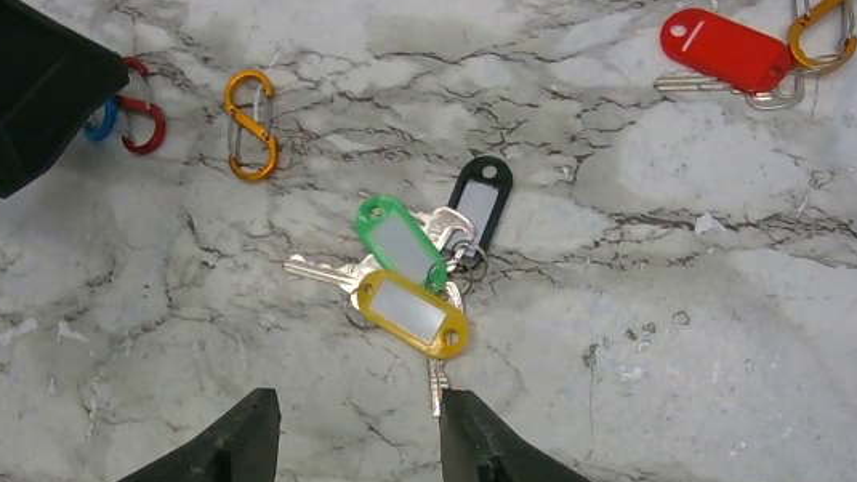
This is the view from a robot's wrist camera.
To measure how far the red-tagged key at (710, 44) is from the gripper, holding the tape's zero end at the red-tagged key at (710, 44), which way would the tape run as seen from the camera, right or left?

Left

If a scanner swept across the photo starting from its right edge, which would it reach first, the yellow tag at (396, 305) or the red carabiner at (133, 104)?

The yellow tag

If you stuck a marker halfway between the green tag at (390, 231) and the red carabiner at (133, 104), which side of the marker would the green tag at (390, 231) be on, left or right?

Right

